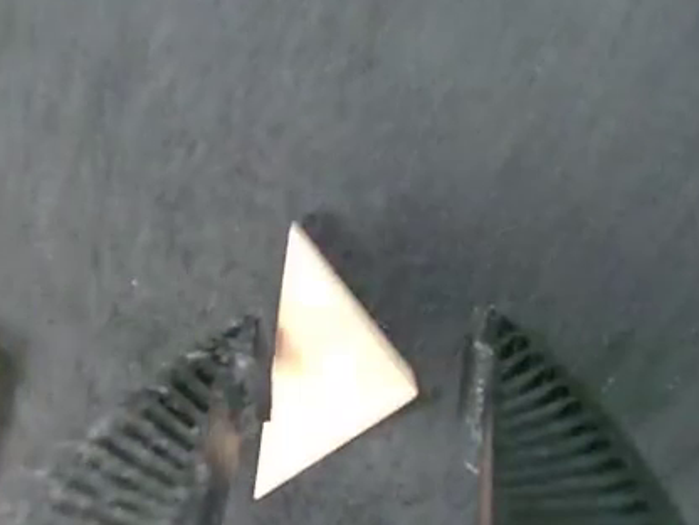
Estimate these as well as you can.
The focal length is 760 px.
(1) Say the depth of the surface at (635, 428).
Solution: Approximately 5.5 inches.
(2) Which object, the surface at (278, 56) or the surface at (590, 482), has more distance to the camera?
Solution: That's the surface at (278, 56).
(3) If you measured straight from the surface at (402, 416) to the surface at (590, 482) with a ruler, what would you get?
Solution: It comes to 1.9 inches.
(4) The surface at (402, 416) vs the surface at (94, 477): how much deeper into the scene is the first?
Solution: Roughly 1.8 inches.
